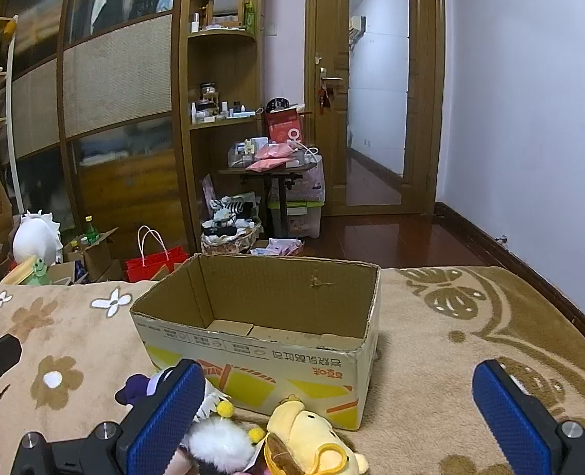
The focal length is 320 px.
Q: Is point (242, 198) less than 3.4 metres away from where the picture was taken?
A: yes
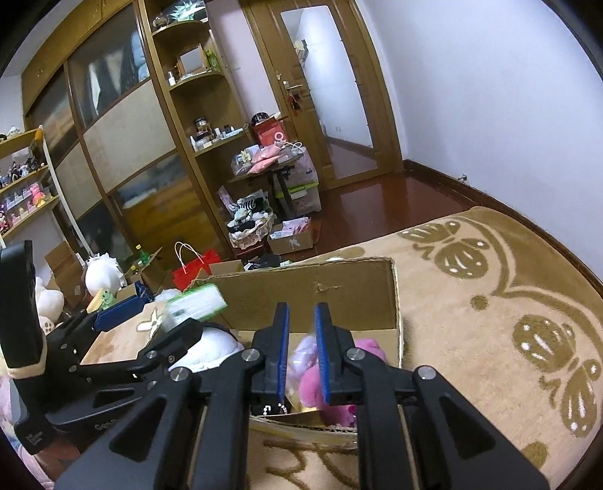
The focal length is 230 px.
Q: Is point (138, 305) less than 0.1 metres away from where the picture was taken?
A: no
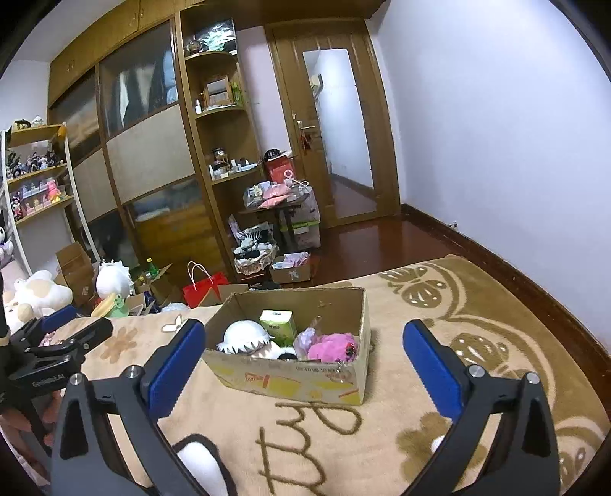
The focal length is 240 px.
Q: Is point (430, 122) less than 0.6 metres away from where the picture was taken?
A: no
